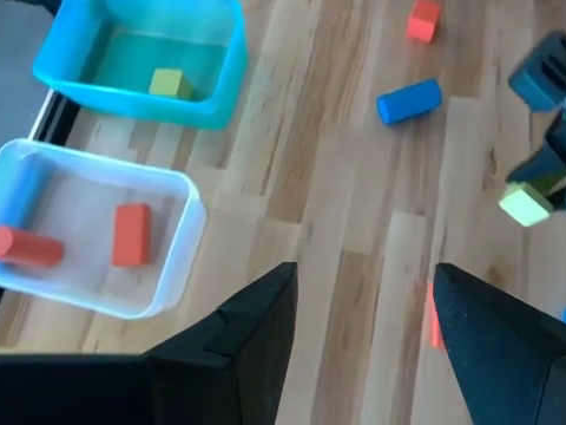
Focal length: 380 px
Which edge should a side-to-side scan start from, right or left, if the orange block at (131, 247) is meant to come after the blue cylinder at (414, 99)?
right

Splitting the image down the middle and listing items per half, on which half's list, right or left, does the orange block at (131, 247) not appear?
right

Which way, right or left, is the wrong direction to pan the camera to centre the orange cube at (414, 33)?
left

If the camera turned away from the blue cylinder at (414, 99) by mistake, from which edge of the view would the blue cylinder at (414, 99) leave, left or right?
right

